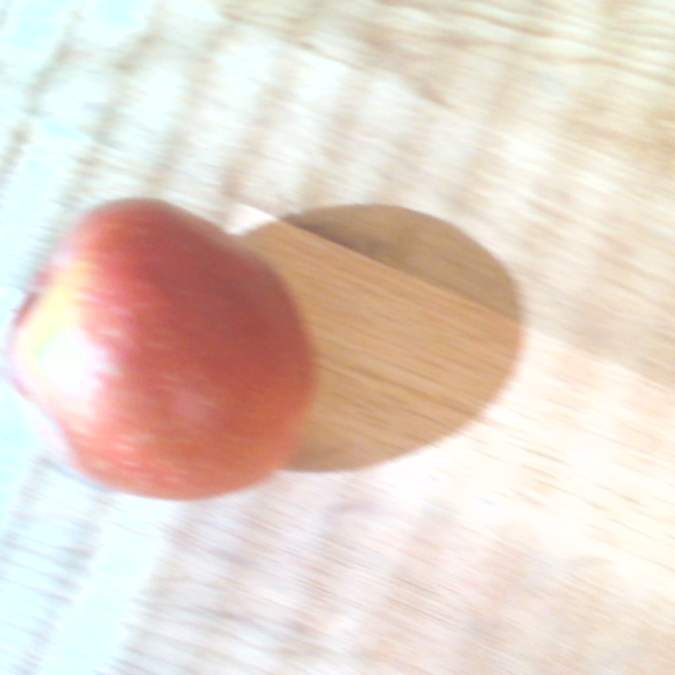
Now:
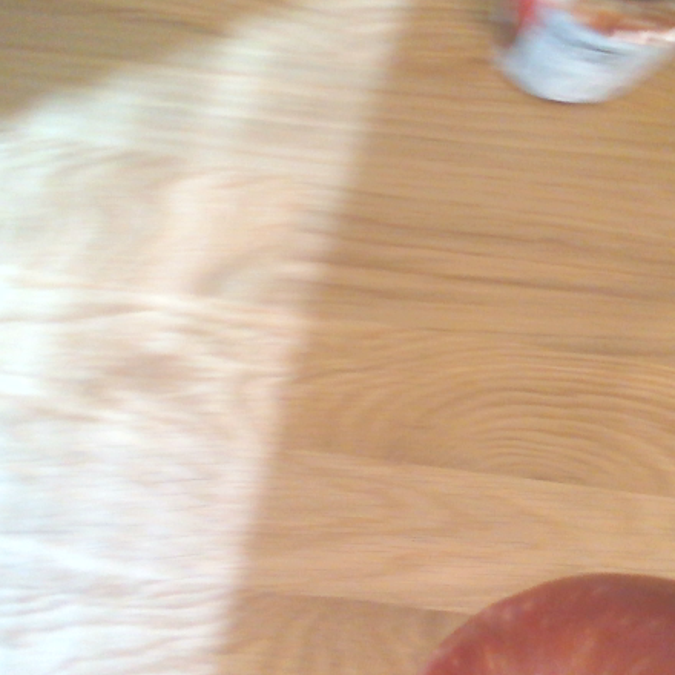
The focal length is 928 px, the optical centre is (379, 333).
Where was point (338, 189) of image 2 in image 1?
out of view
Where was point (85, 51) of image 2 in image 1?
out of view
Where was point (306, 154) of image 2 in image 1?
out of view
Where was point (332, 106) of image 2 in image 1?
out of view
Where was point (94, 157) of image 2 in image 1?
out of view
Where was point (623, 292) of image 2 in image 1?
out of view
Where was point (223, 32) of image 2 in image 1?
out of view
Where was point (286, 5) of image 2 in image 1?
out of view
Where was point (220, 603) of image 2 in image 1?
out of view
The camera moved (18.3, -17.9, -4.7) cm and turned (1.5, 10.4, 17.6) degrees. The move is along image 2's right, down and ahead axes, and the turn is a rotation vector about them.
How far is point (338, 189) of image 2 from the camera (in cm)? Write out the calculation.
Same point in image 1: out of view, so can't triangulate
Depth by eye ≈ 34.6 cm
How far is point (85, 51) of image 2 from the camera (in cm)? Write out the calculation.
Same point in image 1: out of view, so can't triangulate
Depth by eye ≈ 34.8 cm
